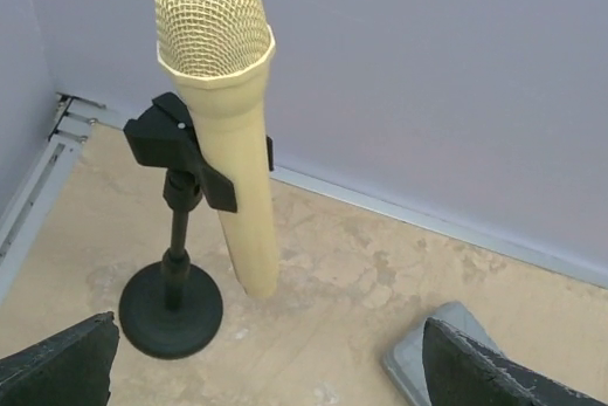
Query: How far is it from the fingertips to the black stand at (171, 307)? Round it. Don't use digits.
Result: thirty-nine centimetres
